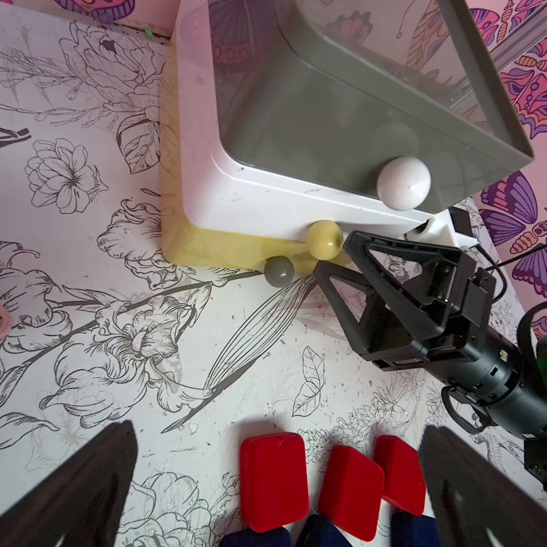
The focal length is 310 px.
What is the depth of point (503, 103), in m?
0.221
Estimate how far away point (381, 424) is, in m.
0.339
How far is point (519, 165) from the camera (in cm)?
21.2
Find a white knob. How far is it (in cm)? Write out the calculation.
Position in the image: (405, 175)
Edge pixels: (377, 183), (430, 183)
Size in pixels = 430 − 377 = 53 px
Physical size ≈ 2.9 cm
Distance from the camera = focal length × physical size ÷ size in pixels = 310 × 2.9 ÷ 53 = 17.0 cm
